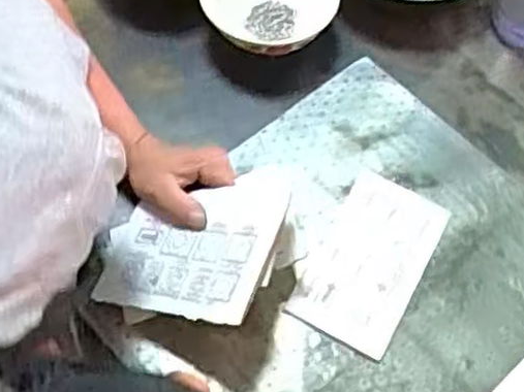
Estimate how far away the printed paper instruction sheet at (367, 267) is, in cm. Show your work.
Edge pixels: (404, 188), (330, 337)
Physical size ≈ 15.3 cm
Apparent size = √((404 − 330)² + (337 − 188)²) = 166 px
Focal length ≈ 790 px
Distance from the camera = focal length × physical size / apparent size = 790 × 15.3 / 166 = 72.8 cm
